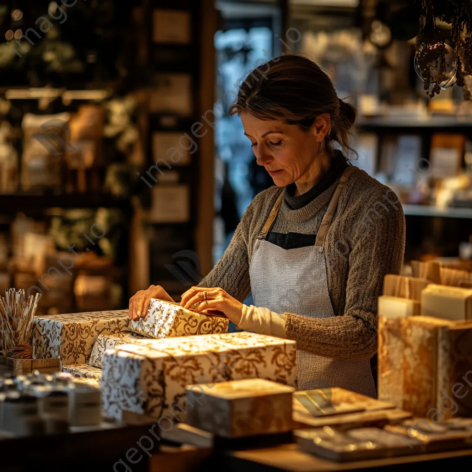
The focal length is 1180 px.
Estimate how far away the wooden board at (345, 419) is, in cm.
165.8
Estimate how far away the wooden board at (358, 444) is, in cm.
157.4
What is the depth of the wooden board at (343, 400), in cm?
171.4
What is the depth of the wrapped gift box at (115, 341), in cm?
204.7
